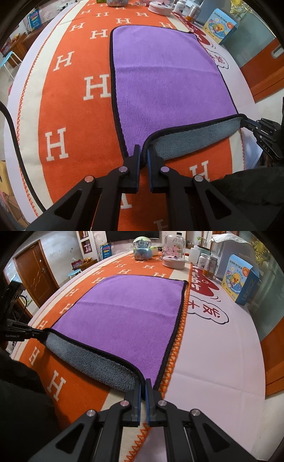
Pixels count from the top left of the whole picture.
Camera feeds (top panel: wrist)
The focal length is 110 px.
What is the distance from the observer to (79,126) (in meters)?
0.14

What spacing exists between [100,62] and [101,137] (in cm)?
13.9

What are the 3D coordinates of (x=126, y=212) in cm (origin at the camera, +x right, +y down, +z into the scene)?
(-2.2, 14.1, 12.2)

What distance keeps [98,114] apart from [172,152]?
11.6cm

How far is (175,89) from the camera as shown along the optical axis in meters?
0.18

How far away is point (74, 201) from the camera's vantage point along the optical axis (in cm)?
4.4

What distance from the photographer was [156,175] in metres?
0.07

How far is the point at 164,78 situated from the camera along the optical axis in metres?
0.19

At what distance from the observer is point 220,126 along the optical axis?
0.15m

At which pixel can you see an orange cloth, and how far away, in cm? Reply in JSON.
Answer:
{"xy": [71, 99], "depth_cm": 15.0}

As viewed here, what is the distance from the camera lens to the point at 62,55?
0.17 metres

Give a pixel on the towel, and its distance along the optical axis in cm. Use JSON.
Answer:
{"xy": [160, 80], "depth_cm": 18.4}

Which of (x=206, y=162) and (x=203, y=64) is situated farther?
(x=203, y=64)

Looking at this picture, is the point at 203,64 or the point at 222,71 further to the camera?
the point at 222,71

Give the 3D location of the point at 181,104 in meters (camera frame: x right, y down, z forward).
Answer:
(0.068, -0.029, 0.179)

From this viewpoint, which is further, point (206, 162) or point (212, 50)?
point (212, 50)

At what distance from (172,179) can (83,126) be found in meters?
0.14

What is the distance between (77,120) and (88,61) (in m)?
0.12

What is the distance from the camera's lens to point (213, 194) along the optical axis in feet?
0.15
